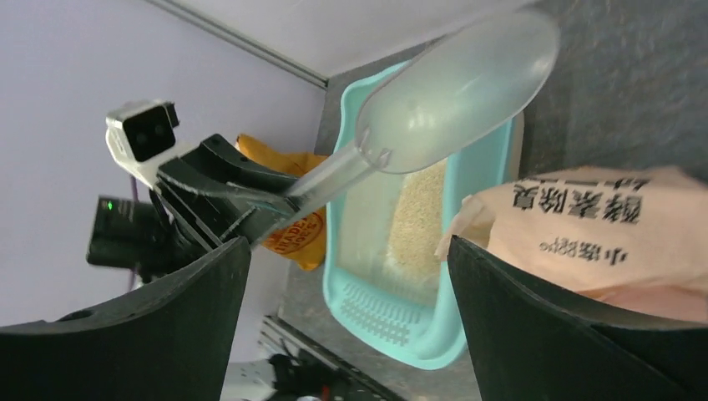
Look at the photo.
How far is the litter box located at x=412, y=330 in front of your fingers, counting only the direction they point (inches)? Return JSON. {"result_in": 4.0}
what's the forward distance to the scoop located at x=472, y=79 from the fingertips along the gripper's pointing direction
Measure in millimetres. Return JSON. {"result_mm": 81}
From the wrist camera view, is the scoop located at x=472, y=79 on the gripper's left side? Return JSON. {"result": false}
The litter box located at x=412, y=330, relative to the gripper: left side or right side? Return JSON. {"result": "right"}
